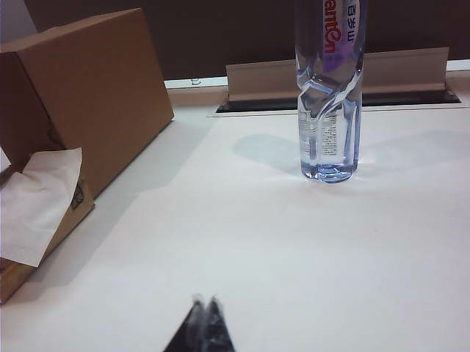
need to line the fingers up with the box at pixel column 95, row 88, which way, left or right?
left

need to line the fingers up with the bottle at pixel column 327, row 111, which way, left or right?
right

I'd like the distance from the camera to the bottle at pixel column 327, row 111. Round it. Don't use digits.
thirty-two centimetres

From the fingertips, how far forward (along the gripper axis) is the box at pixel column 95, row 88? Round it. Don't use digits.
thirty-two centimetres

